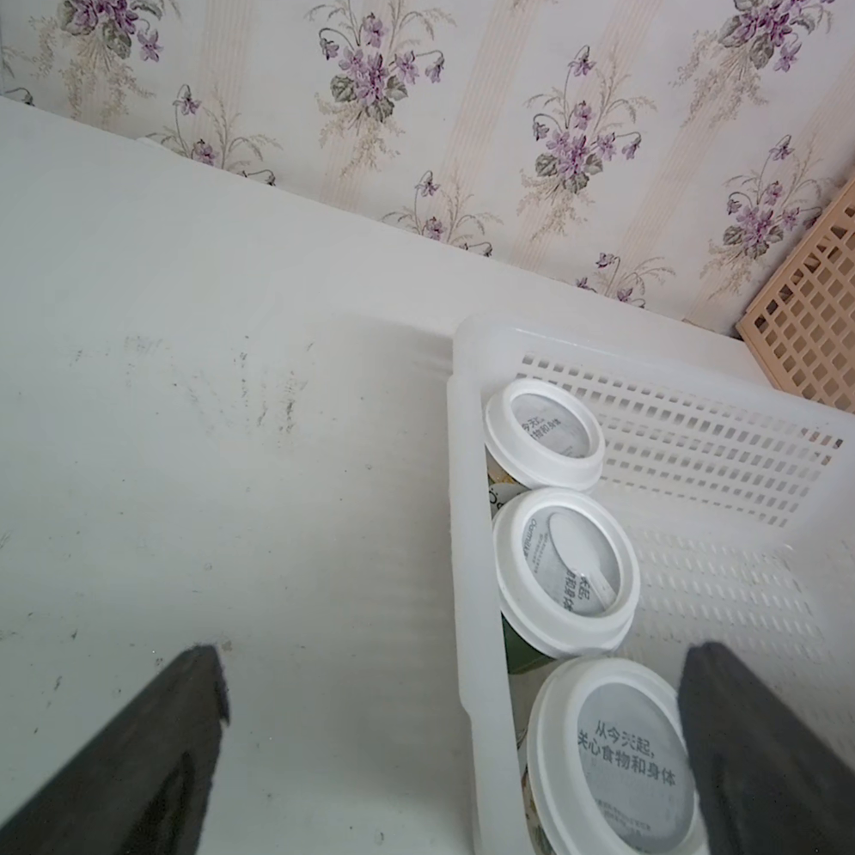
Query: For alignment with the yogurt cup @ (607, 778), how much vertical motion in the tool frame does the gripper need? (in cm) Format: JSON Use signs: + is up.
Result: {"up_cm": -13.9}
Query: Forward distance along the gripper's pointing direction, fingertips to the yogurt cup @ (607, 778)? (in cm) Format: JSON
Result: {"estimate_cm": 5.8}
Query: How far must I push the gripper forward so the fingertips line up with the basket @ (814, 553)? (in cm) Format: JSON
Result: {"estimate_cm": 24.7}
